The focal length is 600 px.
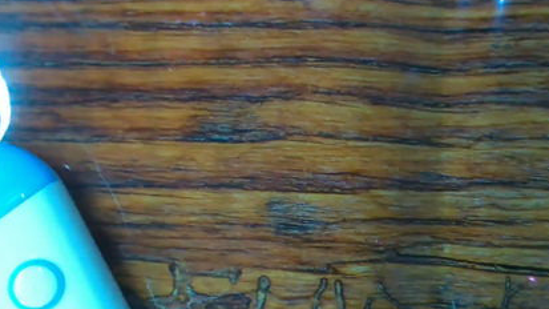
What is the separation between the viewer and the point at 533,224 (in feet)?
1.07

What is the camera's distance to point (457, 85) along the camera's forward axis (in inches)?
13.03

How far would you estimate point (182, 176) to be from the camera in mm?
335

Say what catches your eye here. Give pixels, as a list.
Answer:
- round ring button (36, 285)

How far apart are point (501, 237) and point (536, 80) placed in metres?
0.09

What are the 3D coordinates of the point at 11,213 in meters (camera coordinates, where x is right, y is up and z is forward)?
(-0.133, -0.030, 0.309)

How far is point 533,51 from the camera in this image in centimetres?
33.0

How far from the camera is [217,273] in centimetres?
33.2

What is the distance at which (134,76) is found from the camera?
338mm

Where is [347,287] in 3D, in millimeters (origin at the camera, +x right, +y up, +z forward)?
(40, -73, 328)

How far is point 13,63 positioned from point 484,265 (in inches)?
11.13

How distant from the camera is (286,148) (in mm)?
332

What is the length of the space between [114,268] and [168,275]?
0.03 m

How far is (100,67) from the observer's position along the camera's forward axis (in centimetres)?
33.9

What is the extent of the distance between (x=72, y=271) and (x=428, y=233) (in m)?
0.19
